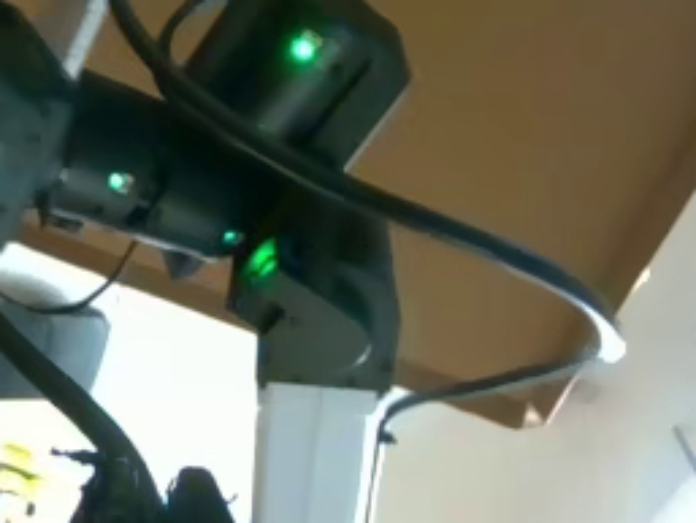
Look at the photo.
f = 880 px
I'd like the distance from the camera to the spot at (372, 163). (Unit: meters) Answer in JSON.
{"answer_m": 0.938}
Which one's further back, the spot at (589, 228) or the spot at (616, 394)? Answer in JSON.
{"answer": "spot at (616, 394)"}
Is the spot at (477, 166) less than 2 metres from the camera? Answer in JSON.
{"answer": true}
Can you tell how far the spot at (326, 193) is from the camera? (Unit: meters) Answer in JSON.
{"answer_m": 0.348}
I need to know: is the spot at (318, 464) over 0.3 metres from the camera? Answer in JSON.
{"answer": true}
